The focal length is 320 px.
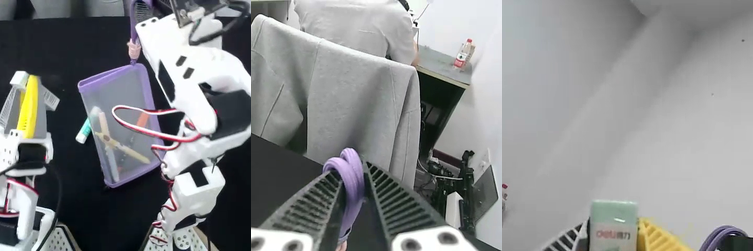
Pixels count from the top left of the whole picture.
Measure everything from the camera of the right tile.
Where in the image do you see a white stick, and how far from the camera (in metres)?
(612, 246), 0.137 metres

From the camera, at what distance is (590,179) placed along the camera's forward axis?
176.9 cm

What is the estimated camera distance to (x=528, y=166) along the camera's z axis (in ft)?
6.074

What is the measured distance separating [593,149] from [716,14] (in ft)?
3.608

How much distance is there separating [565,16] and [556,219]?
4.097 ft

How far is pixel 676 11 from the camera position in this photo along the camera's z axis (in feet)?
7.009

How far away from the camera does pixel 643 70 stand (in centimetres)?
201.6

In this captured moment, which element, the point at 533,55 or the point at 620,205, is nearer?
the point at 620,205

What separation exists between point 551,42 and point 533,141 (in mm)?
632

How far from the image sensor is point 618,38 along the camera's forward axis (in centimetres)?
219.7

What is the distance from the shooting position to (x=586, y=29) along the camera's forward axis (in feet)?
6.976

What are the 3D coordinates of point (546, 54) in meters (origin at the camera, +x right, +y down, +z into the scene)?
(-0.499, -0.437, 1.998)

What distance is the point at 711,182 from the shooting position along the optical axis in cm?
111.7

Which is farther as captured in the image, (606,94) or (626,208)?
(606,94)

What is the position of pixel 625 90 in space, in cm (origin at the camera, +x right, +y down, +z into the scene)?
(-1.3, -21.1, 195.7)

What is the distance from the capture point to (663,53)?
2.081 metres

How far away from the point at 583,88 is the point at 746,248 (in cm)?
190.1

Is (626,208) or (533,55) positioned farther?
(533,55)
